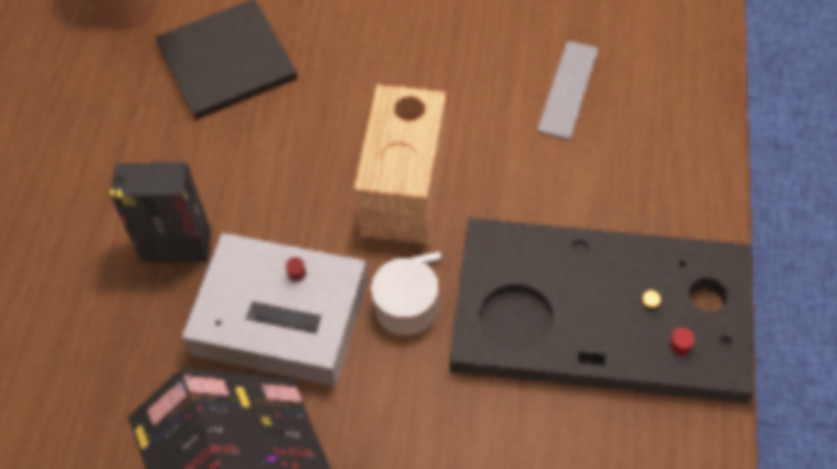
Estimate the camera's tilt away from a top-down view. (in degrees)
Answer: 31 deg
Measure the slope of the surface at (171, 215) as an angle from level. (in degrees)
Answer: 90 deg
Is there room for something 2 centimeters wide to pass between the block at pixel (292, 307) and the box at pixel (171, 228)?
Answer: no
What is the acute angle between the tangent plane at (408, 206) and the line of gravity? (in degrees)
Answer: 2 deg
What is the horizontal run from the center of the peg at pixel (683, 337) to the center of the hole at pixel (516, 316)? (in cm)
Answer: 10 centimeters
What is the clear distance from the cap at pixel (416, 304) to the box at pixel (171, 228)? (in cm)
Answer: 12 centimeters
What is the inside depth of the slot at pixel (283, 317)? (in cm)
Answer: 2 centimeters
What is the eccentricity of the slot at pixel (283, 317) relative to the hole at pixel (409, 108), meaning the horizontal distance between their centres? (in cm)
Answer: 16 centimeters
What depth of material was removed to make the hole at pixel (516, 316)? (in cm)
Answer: 1 centimeter
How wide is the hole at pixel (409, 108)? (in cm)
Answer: 2 centimeters
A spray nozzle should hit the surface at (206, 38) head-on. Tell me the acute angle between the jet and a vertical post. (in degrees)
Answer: 0 deg
